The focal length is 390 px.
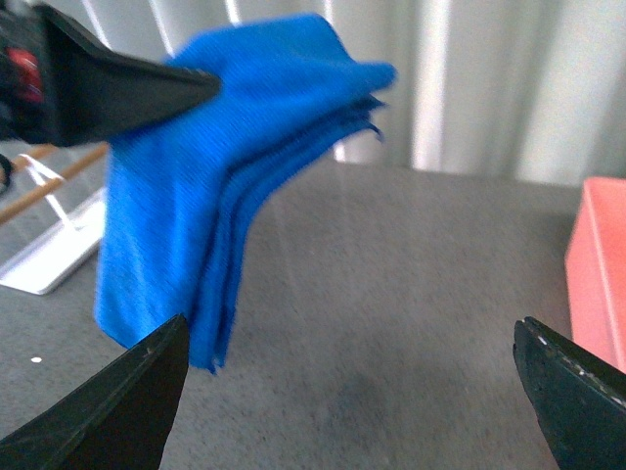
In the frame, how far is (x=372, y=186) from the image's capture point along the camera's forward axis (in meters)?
0.720

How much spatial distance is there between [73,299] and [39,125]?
440mm

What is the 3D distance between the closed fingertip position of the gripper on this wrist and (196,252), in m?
0.110

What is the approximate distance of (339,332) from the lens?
1.496ft

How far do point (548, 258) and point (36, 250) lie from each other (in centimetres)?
77.1

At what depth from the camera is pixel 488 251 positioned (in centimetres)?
54.5

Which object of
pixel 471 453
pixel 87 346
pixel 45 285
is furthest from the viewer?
pixel 45 285

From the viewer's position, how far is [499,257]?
533 mm

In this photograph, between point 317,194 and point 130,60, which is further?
point 317,194

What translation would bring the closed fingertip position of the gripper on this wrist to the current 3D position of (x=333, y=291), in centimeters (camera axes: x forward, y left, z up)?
(41.2, -1.8, -4.5)

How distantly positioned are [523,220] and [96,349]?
0.622 metres

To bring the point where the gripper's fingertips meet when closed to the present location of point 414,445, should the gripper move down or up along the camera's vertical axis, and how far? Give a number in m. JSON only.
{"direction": "down", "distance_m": 0.160}

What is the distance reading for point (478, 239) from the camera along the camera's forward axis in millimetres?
569

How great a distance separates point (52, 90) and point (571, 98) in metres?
0.581

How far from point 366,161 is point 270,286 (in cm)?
29.8

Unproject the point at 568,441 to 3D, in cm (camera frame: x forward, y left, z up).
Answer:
(8.0, -5.3, -4.2)

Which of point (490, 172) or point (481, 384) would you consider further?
point (490, 172)

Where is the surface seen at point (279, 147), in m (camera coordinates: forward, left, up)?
(0.197, 0.017, 0.047)

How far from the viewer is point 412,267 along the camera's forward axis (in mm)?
534

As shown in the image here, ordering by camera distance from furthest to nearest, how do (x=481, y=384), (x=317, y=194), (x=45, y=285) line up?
(x=317, y=194)
(x=45, y=285)
(x=481, y=384)

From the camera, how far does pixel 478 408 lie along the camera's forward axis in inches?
14.37

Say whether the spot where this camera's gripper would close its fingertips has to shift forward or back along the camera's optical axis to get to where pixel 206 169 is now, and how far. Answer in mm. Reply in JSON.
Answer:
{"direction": "forward", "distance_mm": 81}

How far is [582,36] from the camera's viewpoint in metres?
0.466

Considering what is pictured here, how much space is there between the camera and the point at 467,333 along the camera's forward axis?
0.436 meters

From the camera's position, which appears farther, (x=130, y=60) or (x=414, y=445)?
(x=414, y=445)

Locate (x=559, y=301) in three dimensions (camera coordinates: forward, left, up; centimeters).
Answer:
(46.1, -29.4, -7.3)

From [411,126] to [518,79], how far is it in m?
0.170
